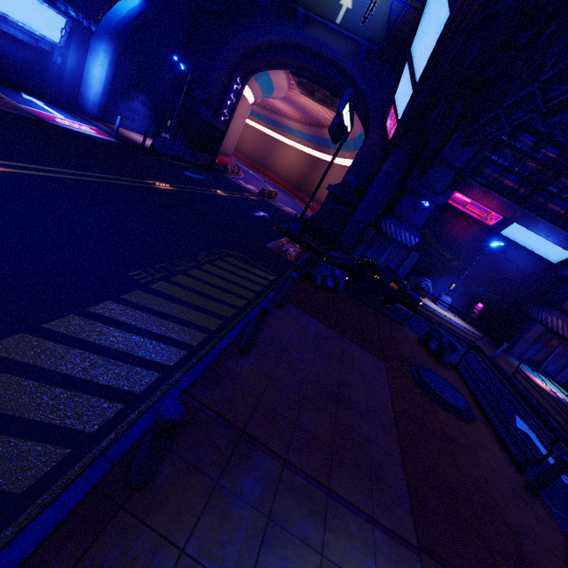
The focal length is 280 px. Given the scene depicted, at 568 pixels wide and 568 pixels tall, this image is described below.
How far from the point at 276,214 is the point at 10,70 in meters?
17.9

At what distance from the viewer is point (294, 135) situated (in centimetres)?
5456

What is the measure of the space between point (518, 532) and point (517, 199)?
72.5ft

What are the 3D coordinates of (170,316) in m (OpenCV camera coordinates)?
(-2.28, 0.65, 5.72)

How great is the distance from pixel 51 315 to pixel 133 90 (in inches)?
908

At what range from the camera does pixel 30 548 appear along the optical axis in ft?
7.20

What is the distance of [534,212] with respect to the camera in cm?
1997

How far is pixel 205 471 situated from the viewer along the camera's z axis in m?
3.31

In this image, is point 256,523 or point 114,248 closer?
point 256,523

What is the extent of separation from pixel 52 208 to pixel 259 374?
6.64 m

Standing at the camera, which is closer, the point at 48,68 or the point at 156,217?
the point at 156,217

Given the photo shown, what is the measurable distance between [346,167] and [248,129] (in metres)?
34.9

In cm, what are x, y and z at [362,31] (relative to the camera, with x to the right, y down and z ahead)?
(527, -1695, 1906)

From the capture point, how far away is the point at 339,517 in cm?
363

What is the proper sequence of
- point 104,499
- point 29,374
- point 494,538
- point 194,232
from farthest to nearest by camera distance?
point 194,232
point 494,538
point 29,374
point 104,499

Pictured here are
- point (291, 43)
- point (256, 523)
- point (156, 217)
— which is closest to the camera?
point (256, 523)

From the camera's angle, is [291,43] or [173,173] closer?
[173,173]

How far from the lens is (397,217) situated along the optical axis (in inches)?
796

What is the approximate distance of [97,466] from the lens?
2848mm

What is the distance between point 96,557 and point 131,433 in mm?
1104

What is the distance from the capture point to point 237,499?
323cm

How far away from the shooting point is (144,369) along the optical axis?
171 inches

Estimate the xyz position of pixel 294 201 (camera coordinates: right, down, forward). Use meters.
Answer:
(1.59, -12.89, 44.12)
